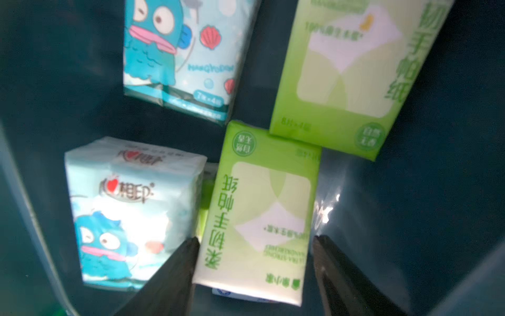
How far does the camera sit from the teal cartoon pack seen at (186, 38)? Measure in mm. 74mm
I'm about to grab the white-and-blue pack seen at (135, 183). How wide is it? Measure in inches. 2.1in
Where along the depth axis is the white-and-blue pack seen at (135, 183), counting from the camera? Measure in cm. 7.2cm
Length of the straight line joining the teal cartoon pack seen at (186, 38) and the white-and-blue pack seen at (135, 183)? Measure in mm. 59mm
